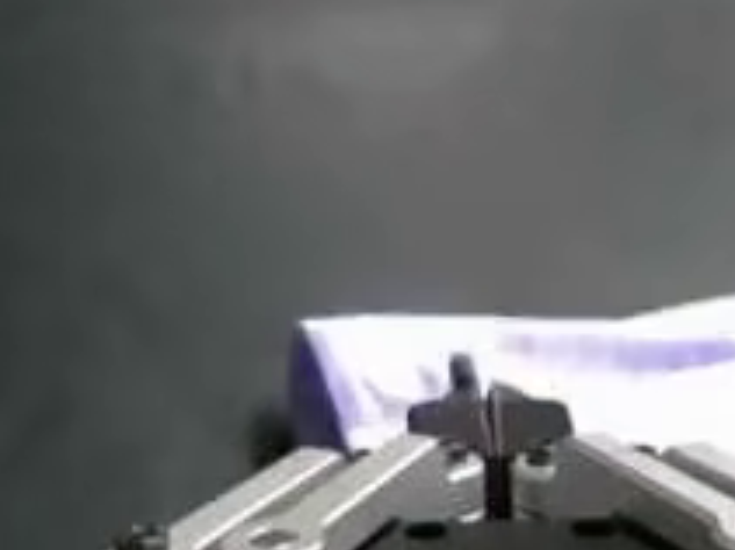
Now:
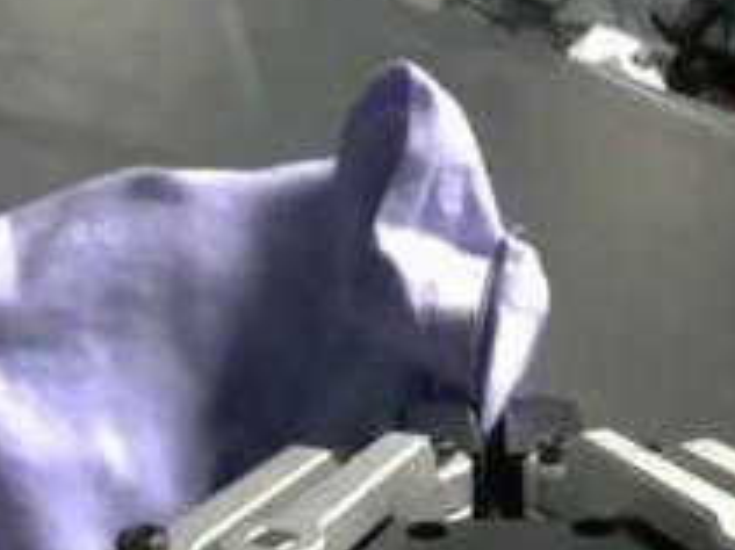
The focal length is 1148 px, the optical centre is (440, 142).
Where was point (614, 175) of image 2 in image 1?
out of view
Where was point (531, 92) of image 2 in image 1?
out of view
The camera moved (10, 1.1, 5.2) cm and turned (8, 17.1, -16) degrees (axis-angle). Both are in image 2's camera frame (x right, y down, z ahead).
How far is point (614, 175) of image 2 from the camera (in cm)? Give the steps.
Match in image 1: out of view, so can't triangulate
Depth ≈ 63.1 cm
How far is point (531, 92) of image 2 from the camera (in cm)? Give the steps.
Match in image 1: out of view, so can't triangulate
Depth ≈ 66.3 cm
